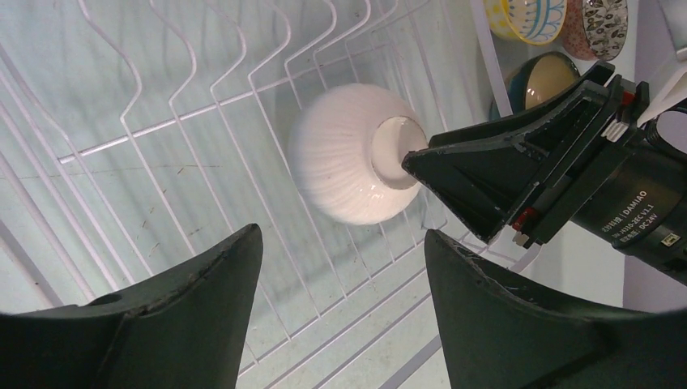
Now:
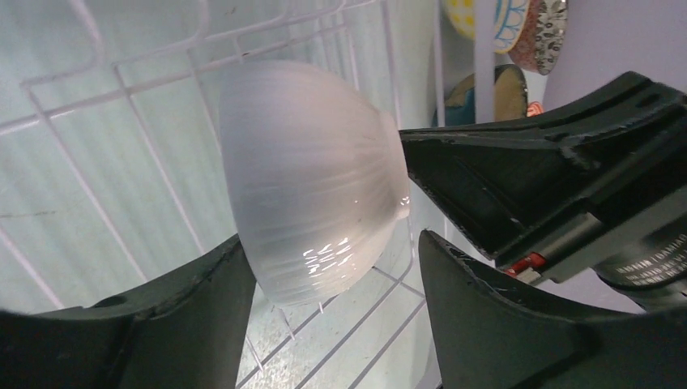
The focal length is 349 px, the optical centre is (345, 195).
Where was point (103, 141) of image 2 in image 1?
[238, 124]
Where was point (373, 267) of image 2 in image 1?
hidden
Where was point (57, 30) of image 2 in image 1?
[218, 64]
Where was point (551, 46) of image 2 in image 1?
[615, 34]
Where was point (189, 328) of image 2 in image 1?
on the gripper
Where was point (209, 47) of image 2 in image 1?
[296, 66]
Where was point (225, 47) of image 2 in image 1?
[306, 66]
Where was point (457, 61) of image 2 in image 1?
[506, 63]
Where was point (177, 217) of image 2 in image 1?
[280, 176]
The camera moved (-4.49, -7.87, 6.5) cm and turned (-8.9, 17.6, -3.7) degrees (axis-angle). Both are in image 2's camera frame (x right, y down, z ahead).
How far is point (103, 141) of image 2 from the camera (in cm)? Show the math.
Match in image 1: (238, 124)
Lens distortion: small
Without the rotation = (238, 124) rotated by (8.9, -17.6, 3.7) degrees = (102, 35)
Disparity in y = 35 - 141 = -106 px
Pixels from centre = 35 - 195 = -160 px
Depth = (focal length × move down - pixels from centre × move ahead) / disparity = (349 × (-7.87) - (-160) × 6.5) / (-106) = (-2746.63 - (-1040)) / (-106) = -1706.63 / (-106) = 16.1 cm
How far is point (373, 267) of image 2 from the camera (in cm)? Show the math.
Match in image 1: hidden, so can't triangulate
Estimated depth ≈ 35.5 cm
